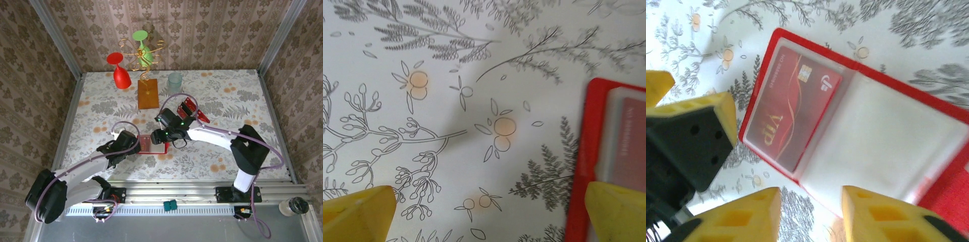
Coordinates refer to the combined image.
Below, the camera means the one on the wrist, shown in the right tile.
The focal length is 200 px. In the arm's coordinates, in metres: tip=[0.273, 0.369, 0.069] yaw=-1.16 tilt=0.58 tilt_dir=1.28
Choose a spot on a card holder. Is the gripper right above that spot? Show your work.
Card holder: pixel (883, 151)
Where the gripper would land: (846, 162)
Gap right in the picture ≈ 0.026 m
Gap up in the picture ≈ 0.010 m
Picture right, in the arm's axes = (cos(yaw), sin(yaw)) = (cos(-1.16), sin(-1.16)) = (0.399, -0.917)
Picture up, in the arm's axes = (-sin(yaw), cos(yaw)) = (0.917, 0.399)
Move = gap right × picture right + gap up × picture up = 0.026 × (0.399, -0.917) + 0.010 × (0.917, 0.399) = (0.020, -0.020) m
New position = tip + move = (0.273, 0.369) + (0.020, -0.020) = (0.293, 0.349) m
Length of the move = √(0.020² + (-0.020)²) = 0.028 m
Lined up (within 0.02 m)? 0.028 ≥ 0.02, so no
